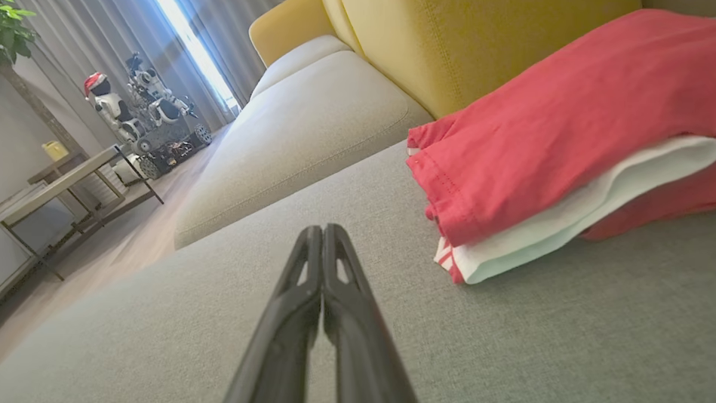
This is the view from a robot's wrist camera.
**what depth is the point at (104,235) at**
Roughly 2.321 metres

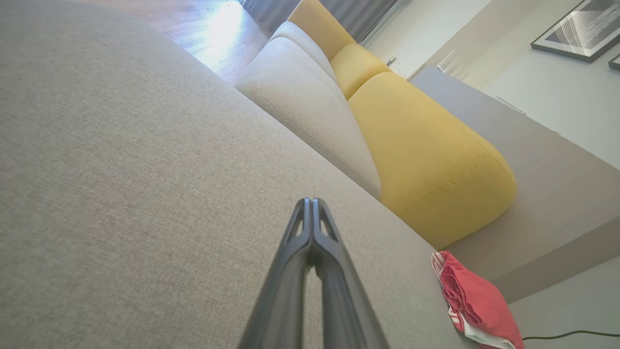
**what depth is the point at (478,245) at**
Roughly 0.821 metres

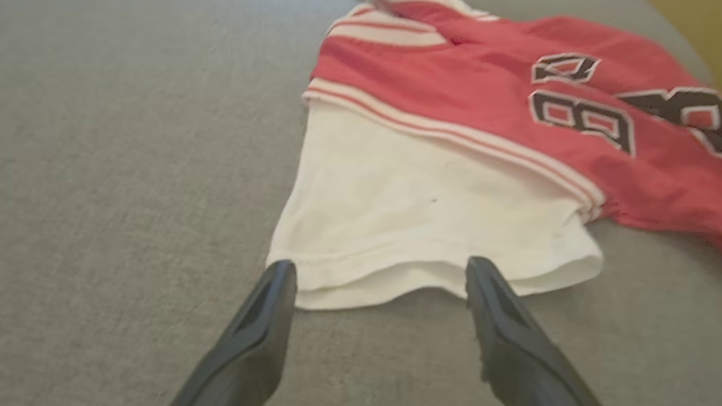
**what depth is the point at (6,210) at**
Roughly 0.160 metres

